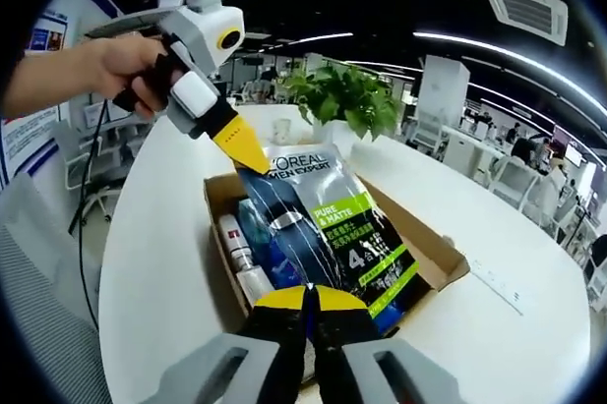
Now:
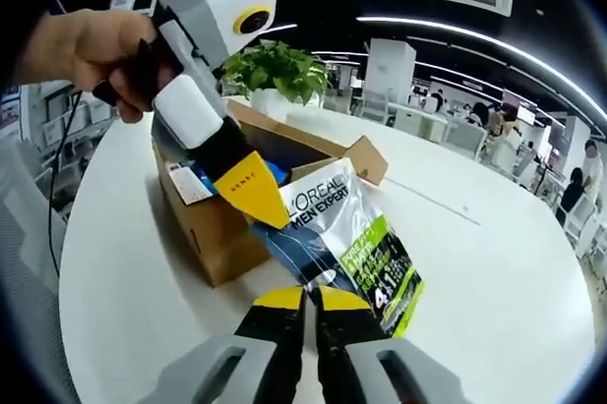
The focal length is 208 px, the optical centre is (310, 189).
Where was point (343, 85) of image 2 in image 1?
[396, 100]
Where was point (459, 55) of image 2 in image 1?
[511, 80]
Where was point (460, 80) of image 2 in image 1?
[510, 105]
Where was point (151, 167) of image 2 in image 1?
[201, 209]
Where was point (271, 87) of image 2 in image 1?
[340, 119]
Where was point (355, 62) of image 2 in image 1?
[409, 76]
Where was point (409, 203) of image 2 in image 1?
[473, 292]
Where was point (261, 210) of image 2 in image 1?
moved
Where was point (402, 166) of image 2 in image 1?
[468, 235]
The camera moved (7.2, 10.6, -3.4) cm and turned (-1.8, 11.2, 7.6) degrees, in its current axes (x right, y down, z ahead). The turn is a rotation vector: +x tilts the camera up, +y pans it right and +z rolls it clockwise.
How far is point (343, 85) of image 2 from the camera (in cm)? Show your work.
In image 1: (396, 100)
Lens distortion: too large to triangulate
Depth by eye ~ 581.2 cm
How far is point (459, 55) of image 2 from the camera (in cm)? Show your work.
In image 1: (511, 80)
Lens distortion: too large to triangulate
Depth by eye ~ 343.8 cm
